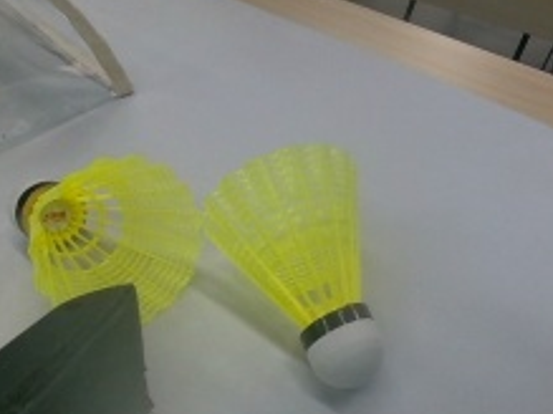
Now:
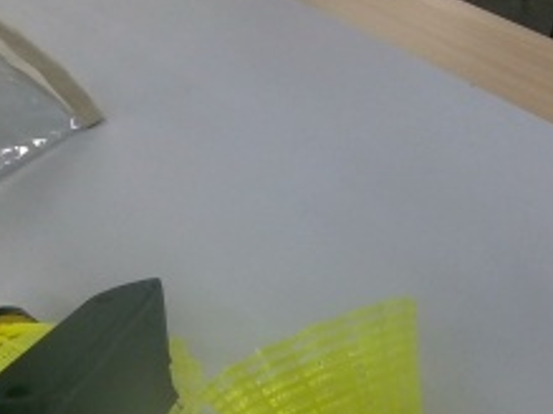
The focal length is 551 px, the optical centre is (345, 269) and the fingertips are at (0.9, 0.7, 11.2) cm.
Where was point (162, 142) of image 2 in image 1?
[179, 106]
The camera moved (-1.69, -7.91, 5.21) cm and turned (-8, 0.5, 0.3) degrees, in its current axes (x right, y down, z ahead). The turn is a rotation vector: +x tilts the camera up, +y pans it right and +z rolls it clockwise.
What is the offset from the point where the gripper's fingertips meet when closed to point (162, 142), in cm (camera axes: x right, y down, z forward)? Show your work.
Match in image 1: (179, 106)
Lens distortion: small
Without the rotation = (179, 106) rotated by (8, -0.5, -0.3) degrees = (164, 18)
Disparity in y = 18 - 142 = -124 px
Pixels from centre = 18 - 269 = -251 px
Depth = (focal length · move down - pixels from centre · move ahead) / disparity = (551 · (-7.91) - (-251) · 5.21) / (-124) = (-4358.41 - (-1307.71)) / (-124) = -3050.7 / (-124) = 24.6 cm
Right of the camera = (x - centre x) · depth / focal length = (162 - 345) · 24.6 / 551 = -8.2 cm
Down from the camera = (y - centre y) · depth / focal length = (142 - 269) · 24.6 / 551 = -5.7 cm
From the fingertips = (right, down, depth) - fingertips = (-8.2, -5.7, 24.6) - (0.9, 0.7, 11.2) = (-9.1, -6.4, 13.4) cm
Would the fingertips close on that exact spot? no
